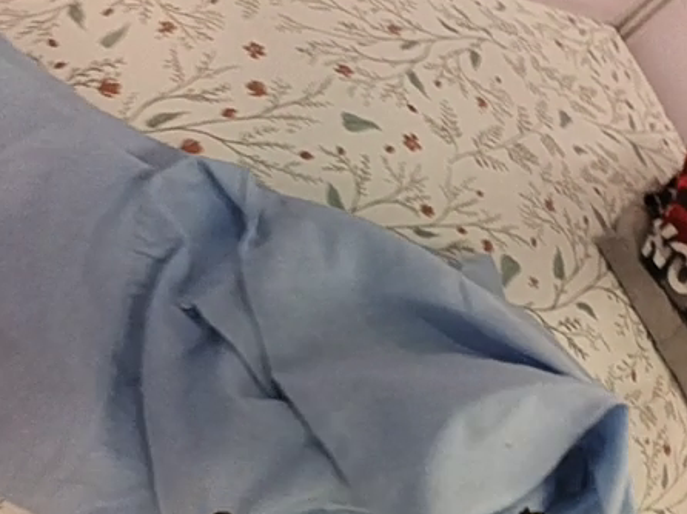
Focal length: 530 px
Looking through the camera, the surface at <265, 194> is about 0.255 meters away.
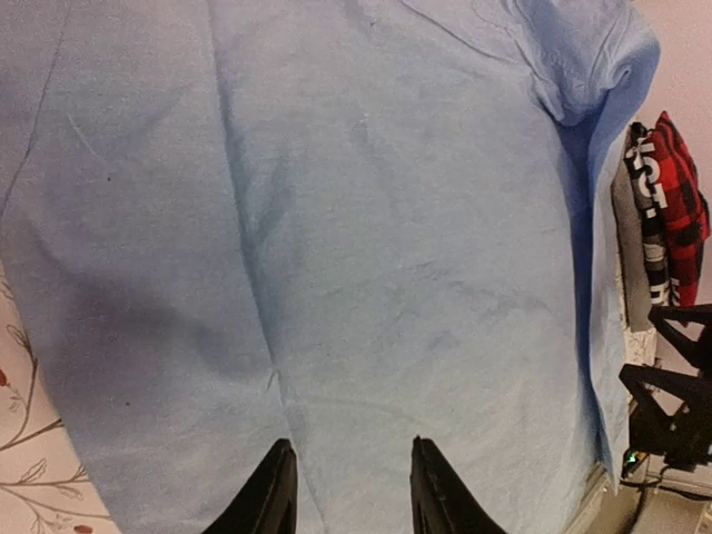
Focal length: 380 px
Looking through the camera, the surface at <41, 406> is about 0.100 meters away.
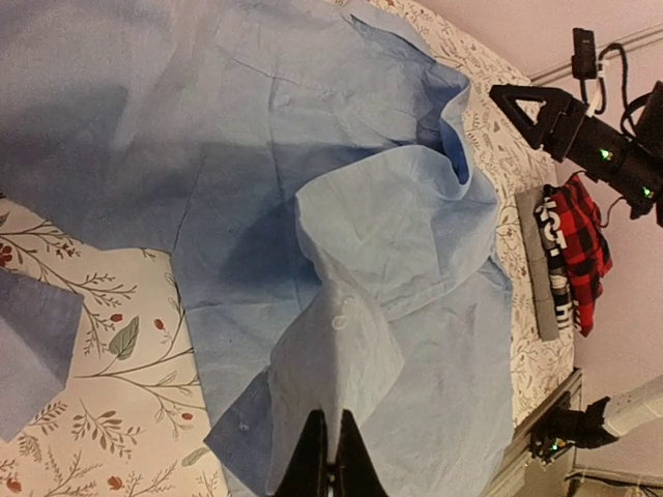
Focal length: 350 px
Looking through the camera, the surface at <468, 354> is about 0.402 meters away.
